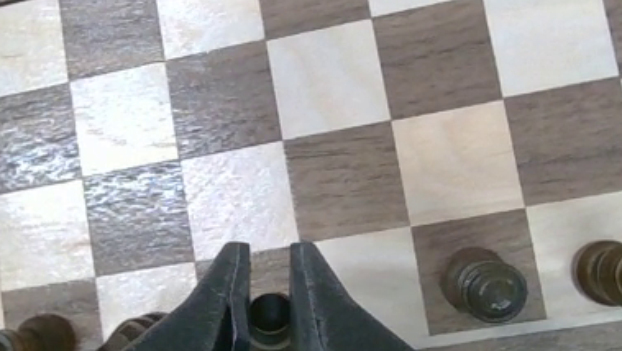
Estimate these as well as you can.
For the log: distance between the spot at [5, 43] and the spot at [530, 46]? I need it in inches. 6.1 inches
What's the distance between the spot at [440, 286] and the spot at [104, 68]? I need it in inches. 4.6 inches
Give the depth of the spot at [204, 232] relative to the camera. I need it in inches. 7.9 inches
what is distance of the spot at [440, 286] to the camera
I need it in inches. 7.6 inches
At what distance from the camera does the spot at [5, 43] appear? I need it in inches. 8.5 inches
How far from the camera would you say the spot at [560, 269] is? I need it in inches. 7.4 inches
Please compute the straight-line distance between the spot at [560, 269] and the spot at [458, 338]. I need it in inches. 1.3 inches
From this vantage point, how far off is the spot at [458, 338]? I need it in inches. 7.5 inches
